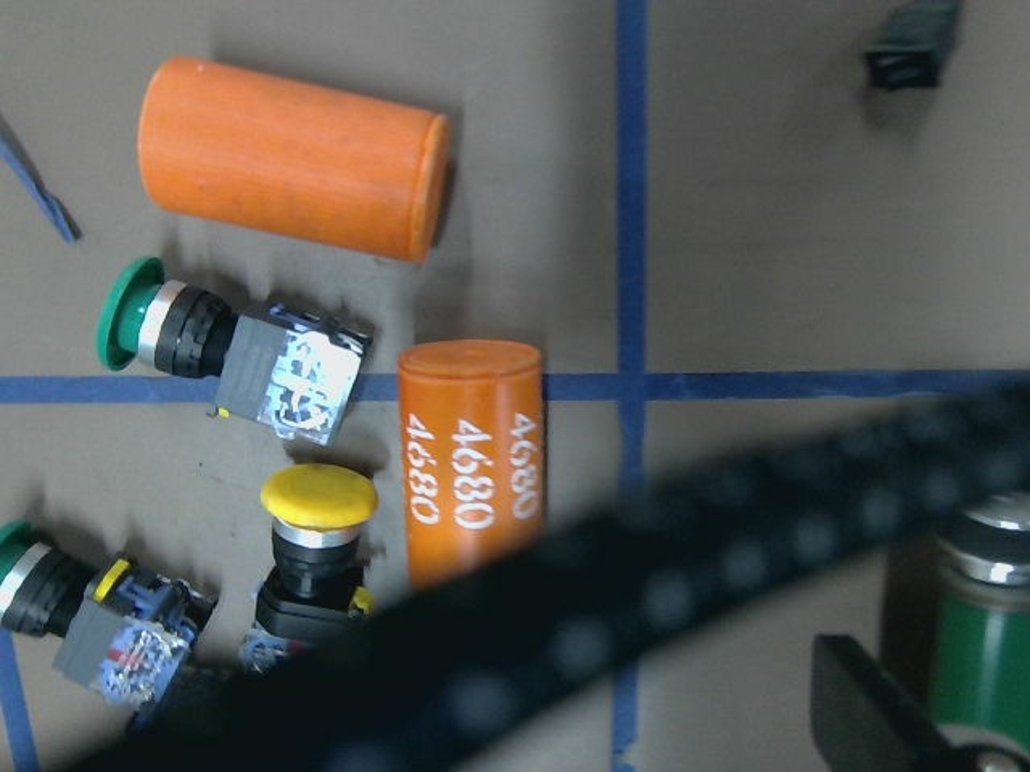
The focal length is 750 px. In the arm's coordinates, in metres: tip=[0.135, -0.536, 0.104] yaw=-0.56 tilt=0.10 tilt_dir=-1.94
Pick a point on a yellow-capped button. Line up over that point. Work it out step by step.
Yellow-capped button: at (306, 494)
Where the gripper would land: (548, 477)
Gap right in the picture ≈ -0.082 m
Gap up in the picture ≈ 0.005 m (measured parallel to the ground, though from here the point appears below the landing spot)
Picture right, in the arm's axes = (cos(yaw), sin(yaw)) = (cos(-0.56), sin(-0.56)) = (0.847, -0.531)
Picture up, in the arm's axes = (-sin(yaw), cos(yaw)) = (0.531, 0.847)
Move = gap right × picture right + gap up × picture up = -0.082 × (0.847, -0.531) + 0.005 × (0.531, 0.847) = (-0.067, 0.048) m
Target = tip + move = (0.135, -0.536) + (-0.067, 0.048) = (0.068, -0.488) m
Length of the move = √((-0.067)² + 0.048²) = 0.082 m
Already lined up (within 0.02 m)? 0.082 ≥ 0.02, so no
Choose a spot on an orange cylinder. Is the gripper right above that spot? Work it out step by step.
Orange cylinder: at (259, 151)
Where the gripper would land: (548, 477)
Gap right in the picture ≈ -0.081 m
Gap up in the picture ≈ 0.112 m
Picture right, in the arm's axes = (cos(yaw), sin(yaw)) = (cos(-0.56), sin(-0.56)) = (0.847, -0.531)
Picture up, in the arm's axes = (-sin(yaw), cos(yaw)) = (0.531, 0.847)
Move = gap right × picture right + gap up × picture up = -0.081 × (0.847, -0.531) + 0.112 × (0.531, 0.847) = (-0.009, 0.138) m
Target = tip + move = (0.135, -0.536) + (-0.009, 0.138) = (0.126, -0.398) m
Length of the move = √((-0.009)² + 0.138²) = 0.138 m
Lined up (within 0.02 m)? 0.138 ≥ 0.02, so no
